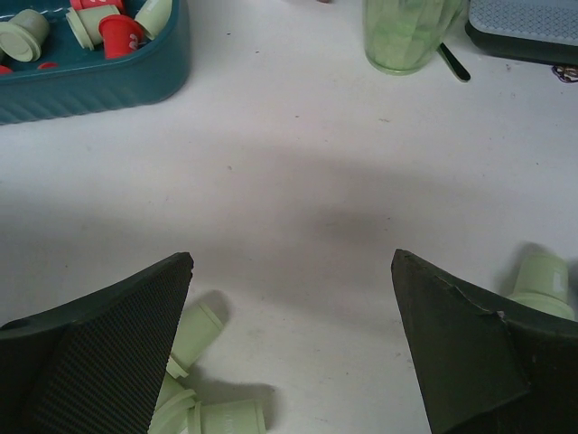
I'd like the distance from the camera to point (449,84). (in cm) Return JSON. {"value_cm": 30.7}
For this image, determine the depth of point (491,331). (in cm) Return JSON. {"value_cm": 7.4}
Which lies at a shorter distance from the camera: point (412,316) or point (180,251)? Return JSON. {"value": "point (412,316)"}
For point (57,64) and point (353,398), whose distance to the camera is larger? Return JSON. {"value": "point (57,64)"}
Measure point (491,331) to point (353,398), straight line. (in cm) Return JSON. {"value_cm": 17.6}
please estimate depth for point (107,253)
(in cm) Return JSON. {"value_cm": 27.1}
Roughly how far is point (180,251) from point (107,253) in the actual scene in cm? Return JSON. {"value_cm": 5.7}
